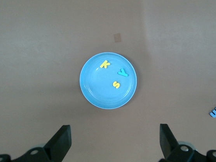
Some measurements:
Operator: Tell me the gap between the fingertips and the blue plate at (93,92). No need to be exact.
Robot: 39cm
